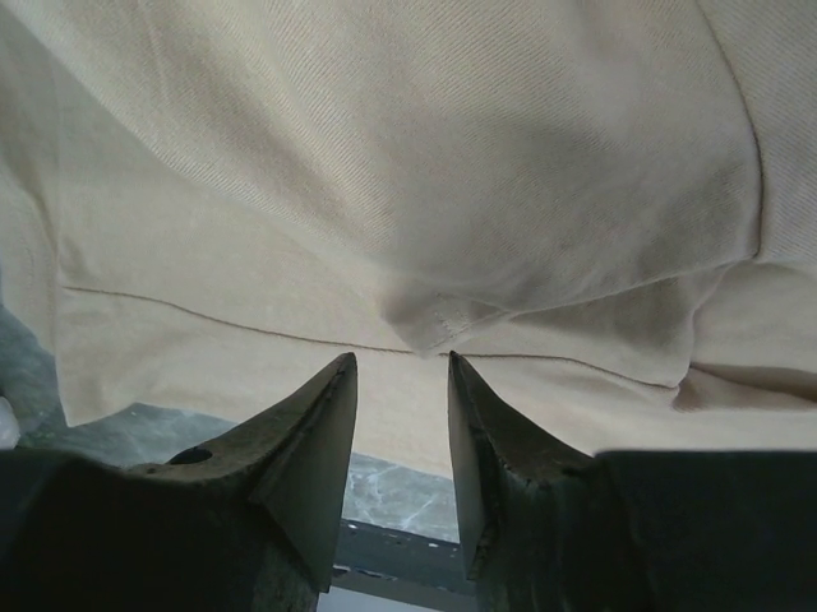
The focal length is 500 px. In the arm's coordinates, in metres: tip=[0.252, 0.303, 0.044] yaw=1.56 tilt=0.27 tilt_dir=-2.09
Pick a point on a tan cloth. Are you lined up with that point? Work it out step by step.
Tan cloth: pixel (559, 190)
Going straight down, the gripper lands at: (419, 314)
Offset right in the image ≈ 0.035 m
Offset up in the image ≈ 0.055 m
Image right, in the arm's axes = (cos(yaw), sin(yaw)) = (cos(1.56), sin(1.56)) = (0.011, 1.000)
Image up, in the arm's axes = (-sin(yaw), cos(yaw)) = (-1.000, 0.011)
Move = offset right * image right + offset up * image up = 0.035 * (0.011, 1.000) + 0.055 * (-1.000, 0.011) = (-0.055, 0.036) m
Goal = tip + move = (0.252, 0.303) + (-0.055, 0.036) = (0.197, 0.339) m
Distance to move = sqrt((-0.055)^2 + 0.036^2) = 0.066 m
Lined up (within 0.02 m)? 0.066 >= 0.02, so no
